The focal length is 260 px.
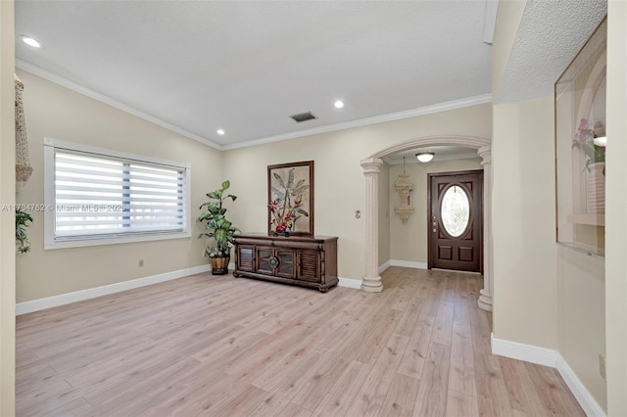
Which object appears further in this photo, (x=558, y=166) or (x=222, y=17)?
(x=222, y=17)

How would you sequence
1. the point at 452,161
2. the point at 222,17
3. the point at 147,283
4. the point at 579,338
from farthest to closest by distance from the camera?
the point at 452,161, the point at 147,283, the point at 222,17, the point at 579,338

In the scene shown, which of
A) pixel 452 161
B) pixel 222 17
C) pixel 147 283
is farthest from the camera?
pixel 452 161

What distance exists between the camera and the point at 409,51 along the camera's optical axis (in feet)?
8.89

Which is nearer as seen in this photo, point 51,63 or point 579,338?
point 579,338

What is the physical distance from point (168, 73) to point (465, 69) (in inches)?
142

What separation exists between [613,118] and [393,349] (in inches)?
90.7

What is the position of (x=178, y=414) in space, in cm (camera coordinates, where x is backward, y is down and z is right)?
(-164, 130, -85)

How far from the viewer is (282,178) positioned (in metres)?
5.12

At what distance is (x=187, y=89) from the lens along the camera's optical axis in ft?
12.1

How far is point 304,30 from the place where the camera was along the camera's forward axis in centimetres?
250

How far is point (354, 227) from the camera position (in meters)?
4.42

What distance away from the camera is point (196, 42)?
8.93ft

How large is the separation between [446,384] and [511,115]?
229cm

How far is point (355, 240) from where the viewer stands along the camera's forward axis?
4410 millimetres

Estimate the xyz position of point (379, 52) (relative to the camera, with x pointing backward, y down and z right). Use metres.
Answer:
(-2.74, -1.66, 0.70)

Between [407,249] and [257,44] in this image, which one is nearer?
[257,44]

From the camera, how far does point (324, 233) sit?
4.70m

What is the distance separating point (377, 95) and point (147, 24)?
2721 millimetres

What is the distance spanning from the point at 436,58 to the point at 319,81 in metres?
1.35

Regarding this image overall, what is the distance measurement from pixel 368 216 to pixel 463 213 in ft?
8.87

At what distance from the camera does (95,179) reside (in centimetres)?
401

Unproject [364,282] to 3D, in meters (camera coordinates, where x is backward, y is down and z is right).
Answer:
(-4.21, 1.20, 0.84)
